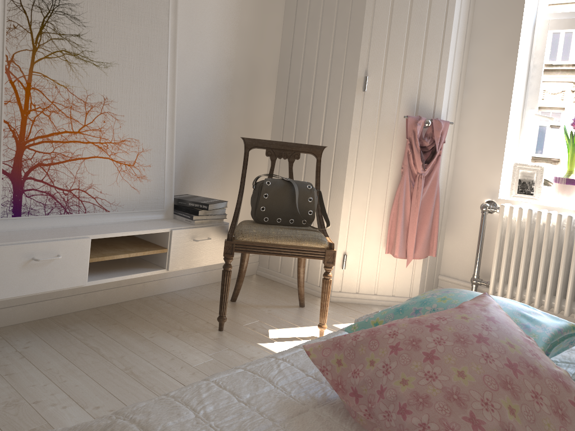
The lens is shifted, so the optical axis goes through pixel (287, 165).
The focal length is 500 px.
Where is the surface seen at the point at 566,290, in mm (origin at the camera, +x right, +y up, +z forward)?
(1512, -676, 2682)

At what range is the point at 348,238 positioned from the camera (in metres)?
2.87

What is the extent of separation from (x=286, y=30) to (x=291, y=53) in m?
0.15

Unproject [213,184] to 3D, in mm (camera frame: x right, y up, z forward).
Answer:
(-434, -112, 2889)

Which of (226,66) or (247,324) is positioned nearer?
(247,324)

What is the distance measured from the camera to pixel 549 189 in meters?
2.97

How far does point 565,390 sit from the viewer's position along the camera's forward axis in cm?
68

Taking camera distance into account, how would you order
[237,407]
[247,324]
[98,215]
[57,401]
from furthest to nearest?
1. [247,324]
2. [98,215]
3. [57,401]
4. [237,407]

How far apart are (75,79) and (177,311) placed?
1.20 metres

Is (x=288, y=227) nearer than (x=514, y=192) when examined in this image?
Yes

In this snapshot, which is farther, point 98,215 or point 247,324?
point 247,324

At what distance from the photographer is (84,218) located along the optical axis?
2149 mm

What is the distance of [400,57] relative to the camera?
2.82 meters

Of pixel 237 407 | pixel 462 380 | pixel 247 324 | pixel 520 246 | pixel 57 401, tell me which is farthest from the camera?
pixel 520 246

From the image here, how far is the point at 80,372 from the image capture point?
178 centimetres

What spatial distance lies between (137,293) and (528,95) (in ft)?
8.45

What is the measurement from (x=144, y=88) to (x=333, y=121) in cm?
110

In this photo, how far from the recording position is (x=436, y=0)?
2.81 metres

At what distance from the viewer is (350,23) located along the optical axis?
2.85 metres

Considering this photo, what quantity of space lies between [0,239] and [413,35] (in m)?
2.26

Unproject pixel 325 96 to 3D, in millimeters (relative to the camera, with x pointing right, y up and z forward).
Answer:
(225, 413, 2947)

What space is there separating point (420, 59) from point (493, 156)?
2.41 ft

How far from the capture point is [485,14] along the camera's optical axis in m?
3.00
